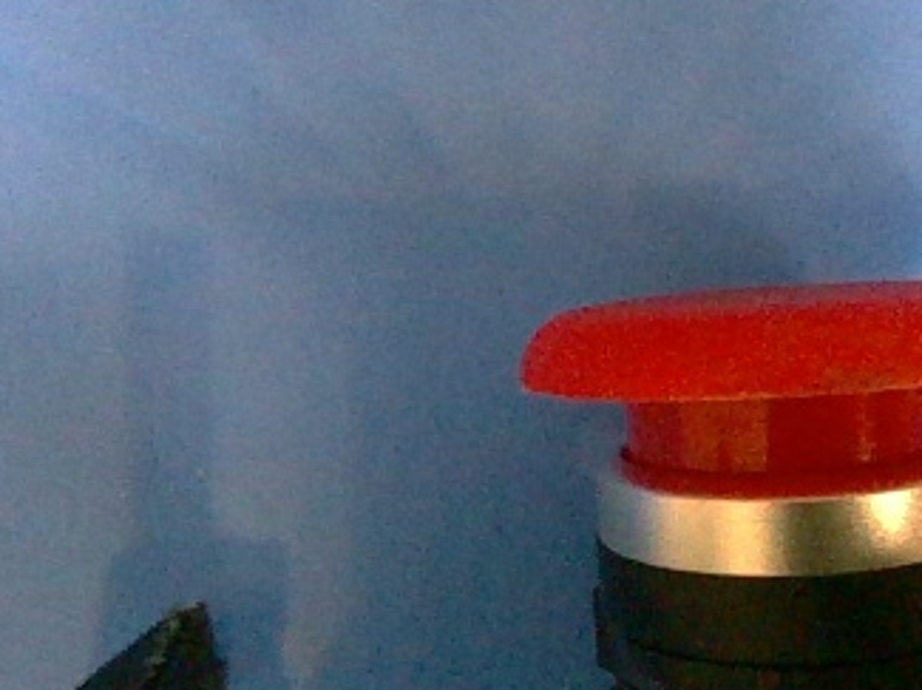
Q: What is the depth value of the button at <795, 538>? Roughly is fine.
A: 3 in.
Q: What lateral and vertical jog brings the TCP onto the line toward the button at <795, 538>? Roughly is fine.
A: 0 in right; 1 in up.
